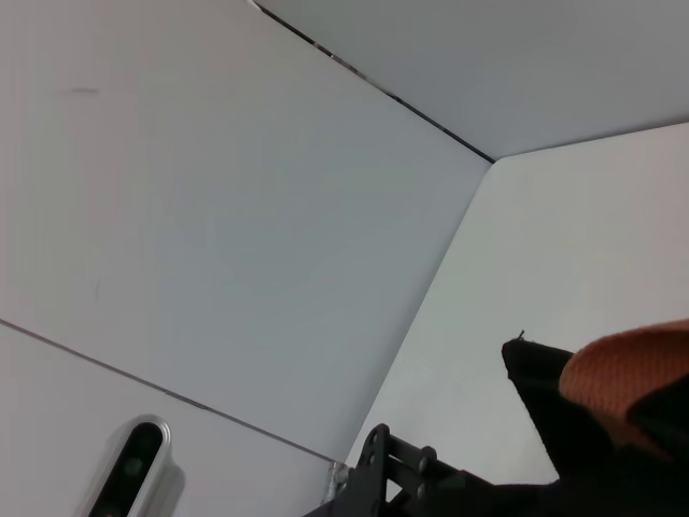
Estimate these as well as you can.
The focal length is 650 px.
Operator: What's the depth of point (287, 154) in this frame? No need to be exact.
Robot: 74 cm or so.
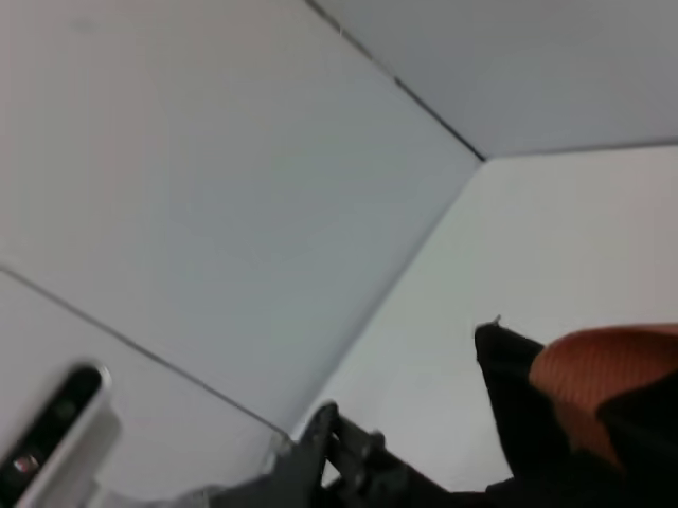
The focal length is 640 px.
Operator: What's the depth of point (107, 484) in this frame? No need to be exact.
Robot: 71 cm or so.
